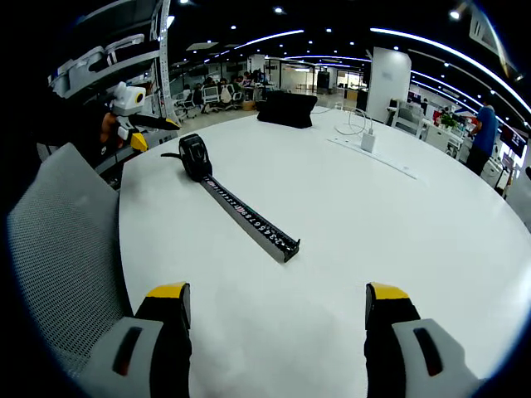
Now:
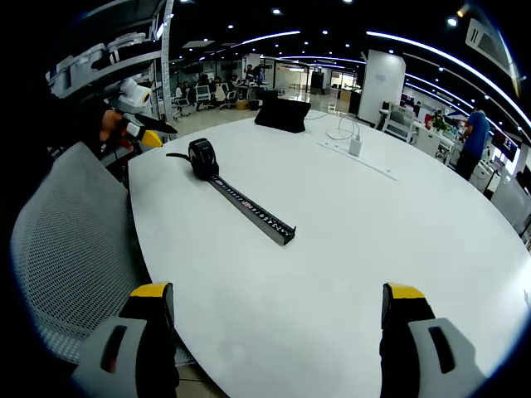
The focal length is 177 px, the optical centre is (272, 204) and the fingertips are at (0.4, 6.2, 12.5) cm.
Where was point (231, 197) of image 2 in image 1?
[224, 201]
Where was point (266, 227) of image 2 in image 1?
[263, 239]
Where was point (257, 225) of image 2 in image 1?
[252, 237]
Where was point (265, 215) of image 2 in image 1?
[261, 224]
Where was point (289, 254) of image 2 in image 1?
[290, 272]
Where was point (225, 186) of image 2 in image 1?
[217, 188]
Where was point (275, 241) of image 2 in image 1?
[274, 258]
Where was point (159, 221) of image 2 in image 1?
[147, 226]
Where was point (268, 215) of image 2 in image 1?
[265, 223]
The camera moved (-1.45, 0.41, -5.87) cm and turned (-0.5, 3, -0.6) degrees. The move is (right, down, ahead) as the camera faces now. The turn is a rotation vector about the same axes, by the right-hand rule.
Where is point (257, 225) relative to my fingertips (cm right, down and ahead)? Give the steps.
In image 1: (252, 237)
Lens distortion: small
Without the rotation = (252, 237) rotated by (0.5, -3, 0.6) degrees = (242, 235)
Parallax in x = 242 − 257 = -15 px
Pixels from centre = 242 − 272 = -30 px
Depth = (focal length × move right − pixels from centre × move ahead) / parallax = (177 × (-1.45) − (-30) × (-5.87)) / (-15) = (-256.65 − 176.1) / (-15) = -432.75 / (-15) = 28.9 cm
Right of the camera ≈ -2.4 cm
Down from the camera ≈ 3.6 cm
From the fingertips = (right, down, depth) − fingertips = (-2.4, 3.6, 28.9) − (0.4, 6.2, 12.5) = (-2.8, -2.6, 16.4) cm
Between the fingers? no
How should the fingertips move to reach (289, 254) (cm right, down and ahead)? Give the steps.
In image 1: (290, 272)
Lens distortion: too large to triangulate
Estimated depth ≈ 24.4 cm
Right of the camera ≈ 2.4 cm
Down from the camera ≈ 7.1 cm
From the fingertips = (right, down, depth) − fingertips = (2.4, 7.1, 24.4) − (0.4, 6.2, 12.5) = (2.0, 0.9, 11.9) cm
Between the fingers? no
